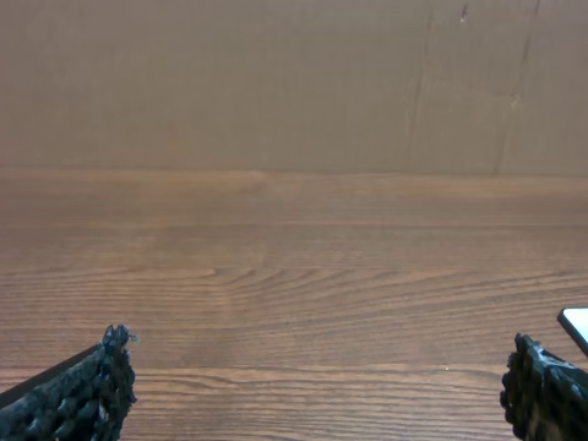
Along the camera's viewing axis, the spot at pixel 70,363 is 8.2 centimetres out.
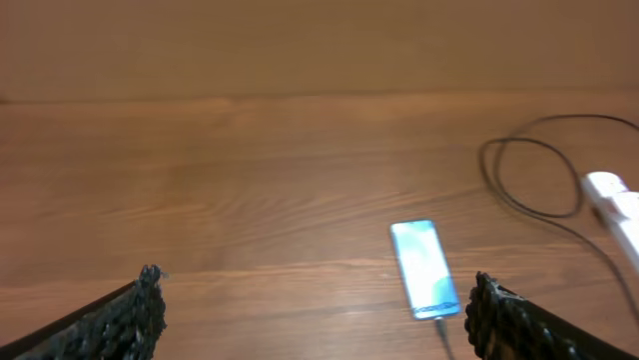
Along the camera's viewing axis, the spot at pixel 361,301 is 50.5 centimetres out.
